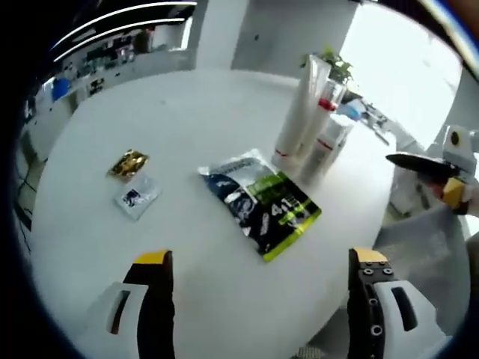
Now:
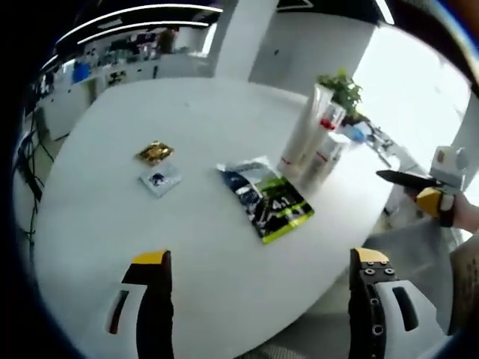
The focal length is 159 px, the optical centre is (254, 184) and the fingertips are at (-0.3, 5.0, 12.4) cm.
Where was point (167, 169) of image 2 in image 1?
[142, 183]
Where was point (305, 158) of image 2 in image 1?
[304, 147]
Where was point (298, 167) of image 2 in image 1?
[296, 158]
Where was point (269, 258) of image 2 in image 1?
[273, 274]
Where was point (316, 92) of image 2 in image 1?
[312, 68]
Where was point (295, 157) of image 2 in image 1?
[291, 147]
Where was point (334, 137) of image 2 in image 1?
[338, 119]
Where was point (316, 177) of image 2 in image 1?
[319, 169]
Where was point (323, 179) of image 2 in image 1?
[327, 169]
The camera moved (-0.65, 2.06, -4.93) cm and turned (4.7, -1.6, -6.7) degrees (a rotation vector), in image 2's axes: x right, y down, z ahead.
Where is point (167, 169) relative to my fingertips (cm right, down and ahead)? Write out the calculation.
In image 1: (142, 183)
Lens distortion: too large to triangulate
Depth ≈ 24.3 cm
Right of the camera ≈ -15.0 cm
Down from the camera ≈ -2.6 cm
From the fingertips = (right, down, depth) − fingertips = (-15.0, -2.6, 24.3) − (-0.3, 5.0, 12.4) = (-14.7, -7.6, 11.9) cm
Would closing now pinch that exact spot? no
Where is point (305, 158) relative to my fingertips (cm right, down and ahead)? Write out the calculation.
In image 1: (304, 147)
Lens distortion: small
Without the rotation = (304, 147) rotated by (-4.7, 1.6, 6.7) degrees = (311, 166)
Shift in y = 166 − 158 = 8 px, too small to triangulate
Depth ≈ 31.0 cm
Right of the camera ≈ 10.3 cm
Down from the camera ≈ -5.3 cm
From the fingertips = (right, down, depth) − fingertips = (10.3, -5.3, 31.0) − (-0.3, 5.0, 12.4) = (10.6, -10.3, 18.6) cm
Would closing now pinch that exact spot? no
